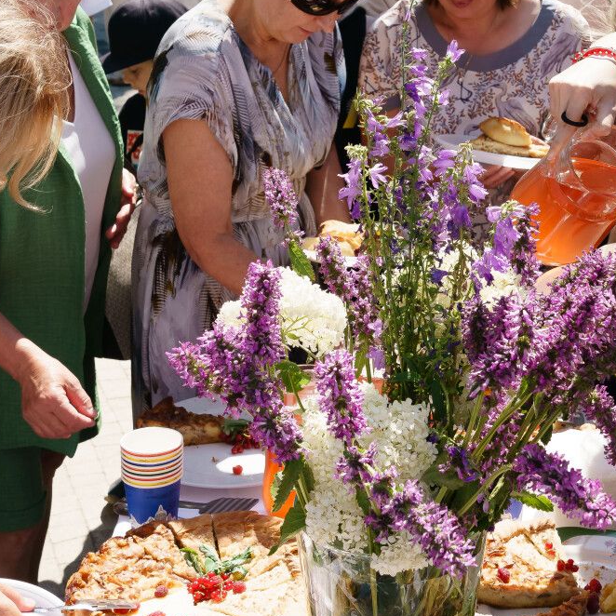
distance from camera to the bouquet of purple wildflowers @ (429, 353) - 115.5 cm
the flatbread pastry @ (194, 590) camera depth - 151.2 cm
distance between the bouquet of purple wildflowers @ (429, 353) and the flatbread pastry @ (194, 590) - 53.8 cm
